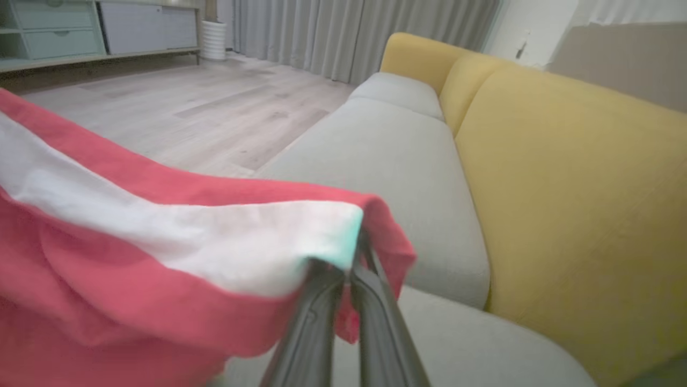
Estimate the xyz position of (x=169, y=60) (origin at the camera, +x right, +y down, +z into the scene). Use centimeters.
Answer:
(-172.0, -152.2, 253.3)

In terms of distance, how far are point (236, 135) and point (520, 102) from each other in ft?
4.490

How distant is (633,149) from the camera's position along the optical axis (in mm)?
365

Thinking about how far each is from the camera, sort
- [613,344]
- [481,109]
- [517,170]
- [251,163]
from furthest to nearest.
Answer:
[251,163]
[481,109]
[517,170]
[613,344]

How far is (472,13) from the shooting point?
272.6cm

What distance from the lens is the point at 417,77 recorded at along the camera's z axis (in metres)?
2.374

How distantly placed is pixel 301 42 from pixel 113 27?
2.058 meters

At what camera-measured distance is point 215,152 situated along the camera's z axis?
1327mm

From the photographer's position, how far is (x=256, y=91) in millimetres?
2268

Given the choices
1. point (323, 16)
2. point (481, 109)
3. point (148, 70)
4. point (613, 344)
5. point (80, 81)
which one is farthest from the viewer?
point (323, 16)

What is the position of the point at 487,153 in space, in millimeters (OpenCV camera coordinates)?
(468, -201, 856)

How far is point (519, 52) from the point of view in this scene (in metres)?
1.720

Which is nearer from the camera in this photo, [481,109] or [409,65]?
[481,109]

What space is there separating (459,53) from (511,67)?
1.331 metres

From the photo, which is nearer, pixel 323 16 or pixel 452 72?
pixel 452 72

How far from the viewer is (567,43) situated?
117.5cm

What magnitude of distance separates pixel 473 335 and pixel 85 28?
255.2 centimetres

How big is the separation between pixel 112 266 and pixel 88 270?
0.40 inches

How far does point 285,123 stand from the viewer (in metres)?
1.823

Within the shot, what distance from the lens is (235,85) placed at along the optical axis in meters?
2.291

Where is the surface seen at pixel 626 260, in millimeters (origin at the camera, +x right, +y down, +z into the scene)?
(403, 66, 360)

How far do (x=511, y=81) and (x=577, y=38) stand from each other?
56.2 cm
